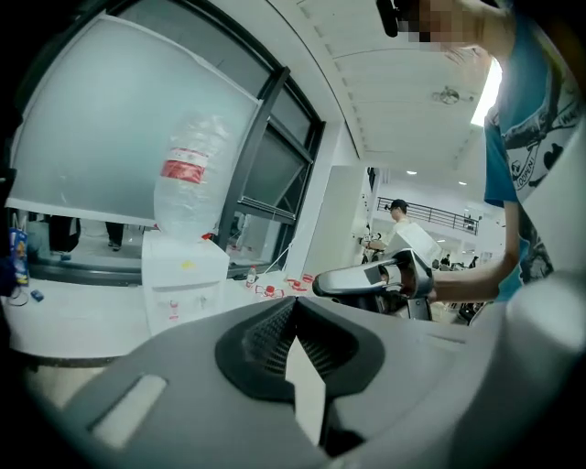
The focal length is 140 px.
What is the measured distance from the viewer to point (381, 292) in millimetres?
146

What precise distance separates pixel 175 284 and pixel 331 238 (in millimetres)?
1376

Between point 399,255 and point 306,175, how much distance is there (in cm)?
170.8

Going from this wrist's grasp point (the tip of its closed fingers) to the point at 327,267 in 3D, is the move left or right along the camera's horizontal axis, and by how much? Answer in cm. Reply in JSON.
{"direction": "right", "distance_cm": 34.6}

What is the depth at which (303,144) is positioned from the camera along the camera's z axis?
1.694 metres

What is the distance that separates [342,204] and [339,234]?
0.322 m

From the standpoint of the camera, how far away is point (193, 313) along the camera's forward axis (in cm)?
41.1

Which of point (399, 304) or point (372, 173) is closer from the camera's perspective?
point (399, 304)

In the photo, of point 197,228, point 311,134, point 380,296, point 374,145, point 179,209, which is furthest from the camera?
point 374,145

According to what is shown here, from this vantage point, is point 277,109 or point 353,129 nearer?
point 277,109

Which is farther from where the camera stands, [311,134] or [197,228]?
[311,134]

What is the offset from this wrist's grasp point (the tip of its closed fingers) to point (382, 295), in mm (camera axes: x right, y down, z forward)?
(102, 27, 39)

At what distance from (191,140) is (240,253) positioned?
51.49 inches

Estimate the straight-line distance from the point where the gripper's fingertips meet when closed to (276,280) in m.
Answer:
1.425

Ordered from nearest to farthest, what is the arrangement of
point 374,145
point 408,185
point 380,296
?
point 380,296 → point 374,145 → point 408,185

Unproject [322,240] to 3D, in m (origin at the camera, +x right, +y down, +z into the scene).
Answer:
(0.313, 0.095, 1.528)

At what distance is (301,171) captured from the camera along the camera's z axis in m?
1.709

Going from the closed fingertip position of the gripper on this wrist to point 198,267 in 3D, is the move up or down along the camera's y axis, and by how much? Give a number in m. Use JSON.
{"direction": "down", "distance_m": 0.065}

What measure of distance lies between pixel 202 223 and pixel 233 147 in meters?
0.305

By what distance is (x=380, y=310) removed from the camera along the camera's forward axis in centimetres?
14.0

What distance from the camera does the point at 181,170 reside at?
1.081 ft

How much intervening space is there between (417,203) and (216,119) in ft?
25.919

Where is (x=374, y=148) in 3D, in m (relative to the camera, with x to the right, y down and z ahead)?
(1.566, -1.629, 2.246)

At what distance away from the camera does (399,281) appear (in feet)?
0.499

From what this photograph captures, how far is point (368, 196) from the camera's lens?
171.2 centimetres

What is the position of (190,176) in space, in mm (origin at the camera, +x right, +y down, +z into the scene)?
(-315, -169, 346)

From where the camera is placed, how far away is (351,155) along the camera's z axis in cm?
205.9
